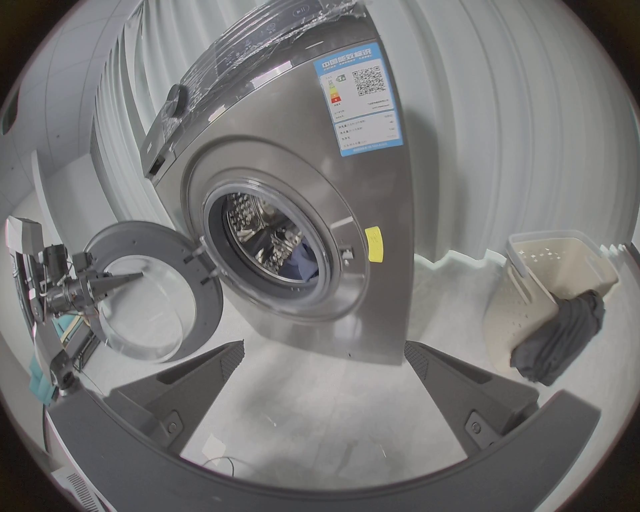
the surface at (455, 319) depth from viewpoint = 53.2 cm
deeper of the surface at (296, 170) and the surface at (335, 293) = The surface at (335, 293)
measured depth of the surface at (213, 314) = 46.3 cm
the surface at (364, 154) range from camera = 16.9 cm
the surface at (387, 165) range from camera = 16.8 cm
